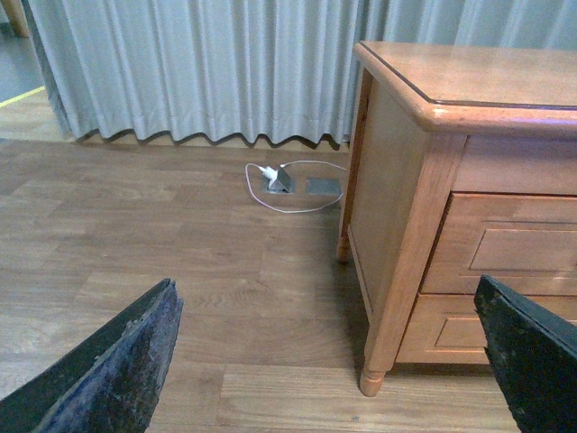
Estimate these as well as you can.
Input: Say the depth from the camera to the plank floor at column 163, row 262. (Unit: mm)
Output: around 918 mm
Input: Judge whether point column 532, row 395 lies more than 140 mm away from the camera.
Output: no
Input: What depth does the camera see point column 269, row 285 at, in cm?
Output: around 86.3 cm
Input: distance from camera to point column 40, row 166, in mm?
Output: around 1297 mm
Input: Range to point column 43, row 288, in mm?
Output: around 830 mm
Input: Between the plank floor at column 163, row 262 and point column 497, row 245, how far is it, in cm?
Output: around 75.5 cm
